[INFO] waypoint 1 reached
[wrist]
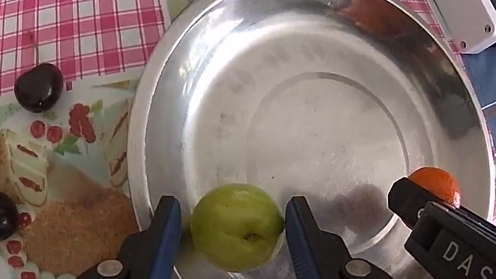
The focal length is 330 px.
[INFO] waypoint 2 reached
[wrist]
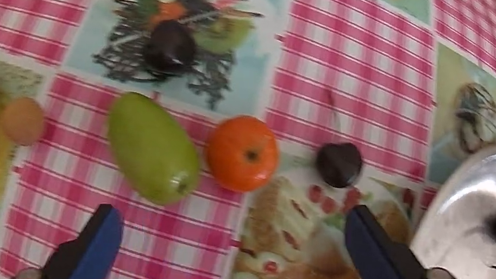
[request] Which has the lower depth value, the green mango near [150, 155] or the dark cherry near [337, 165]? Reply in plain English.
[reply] That would be the green mango.
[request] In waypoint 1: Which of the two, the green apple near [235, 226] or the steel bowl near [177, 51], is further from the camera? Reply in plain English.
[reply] That's the steel bowl.
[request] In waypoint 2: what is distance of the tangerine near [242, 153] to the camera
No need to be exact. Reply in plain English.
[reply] The tangerine near [242, 153] sits about 15 centimeters away.
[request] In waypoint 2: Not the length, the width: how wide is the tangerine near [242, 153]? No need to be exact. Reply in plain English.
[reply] Something like 4 centimeters.
